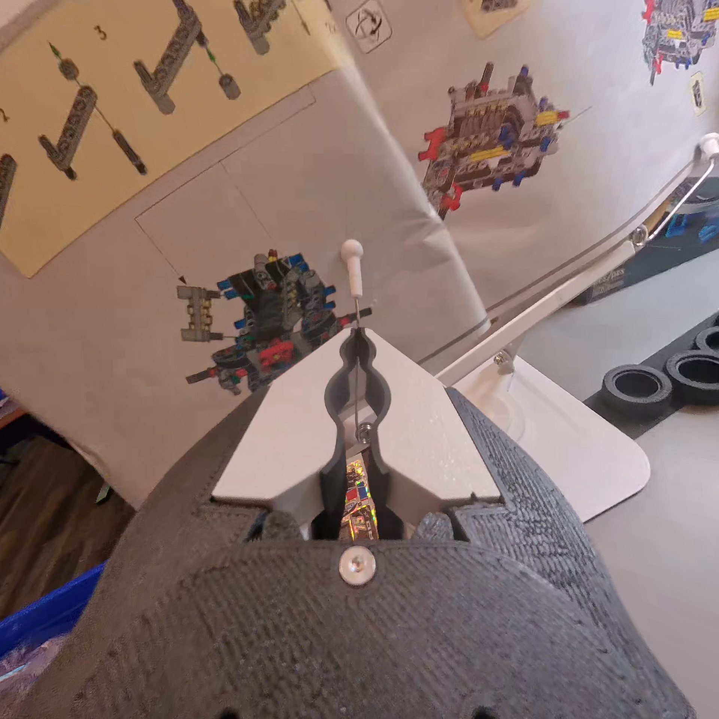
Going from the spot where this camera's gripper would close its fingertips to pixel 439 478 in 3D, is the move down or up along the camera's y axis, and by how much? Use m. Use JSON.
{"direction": "down", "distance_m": 0.041}

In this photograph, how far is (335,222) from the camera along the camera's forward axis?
0.14 metres

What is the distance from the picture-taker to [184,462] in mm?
71

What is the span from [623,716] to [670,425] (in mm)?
296

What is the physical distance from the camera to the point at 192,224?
0.430ft

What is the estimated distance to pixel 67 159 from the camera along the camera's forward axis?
0.394 feet

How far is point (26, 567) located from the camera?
5.353 feet

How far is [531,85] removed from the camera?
0.464ft

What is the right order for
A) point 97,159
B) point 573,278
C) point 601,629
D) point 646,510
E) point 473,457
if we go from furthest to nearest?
point 646,510 → point 573,278 → point 97,159 → point 473,457 → point 601,629

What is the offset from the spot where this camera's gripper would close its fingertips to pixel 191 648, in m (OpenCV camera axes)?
(-0.023, 0.054, -0.111)

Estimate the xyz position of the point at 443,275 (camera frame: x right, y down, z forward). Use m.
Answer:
(0.043, -0.043, 0.155)

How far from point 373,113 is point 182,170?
0.279 ft

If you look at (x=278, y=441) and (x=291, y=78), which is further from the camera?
(x=291, y=78)

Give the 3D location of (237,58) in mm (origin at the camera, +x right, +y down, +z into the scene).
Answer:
(-48, -118, 118)

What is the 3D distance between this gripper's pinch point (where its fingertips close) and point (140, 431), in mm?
122

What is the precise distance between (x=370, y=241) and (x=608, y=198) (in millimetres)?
126

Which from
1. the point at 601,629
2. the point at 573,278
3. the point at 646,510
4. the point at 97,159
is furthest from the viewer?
the point at 646,510

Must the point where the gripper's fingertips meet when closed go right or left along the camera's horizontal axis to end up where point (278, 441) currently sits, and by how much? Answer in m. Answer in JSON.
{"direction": "left", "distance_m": 0.021}

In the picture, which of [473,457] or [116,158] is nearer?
[473,457]

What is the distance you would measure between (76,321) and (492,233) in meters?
0.20

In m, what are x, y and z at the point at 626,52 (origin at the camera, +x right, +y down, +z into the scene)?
(0.136, -0.156, 0.153)

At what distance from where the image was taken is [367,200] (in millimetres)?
141

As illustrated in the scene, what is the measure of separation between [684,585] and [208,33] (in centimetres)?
37.1

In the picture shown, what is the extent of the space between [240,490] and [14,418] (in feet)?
6.04

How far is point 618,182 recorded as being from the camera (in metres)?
0.16

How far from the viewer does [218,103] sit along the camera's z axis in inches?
4.77
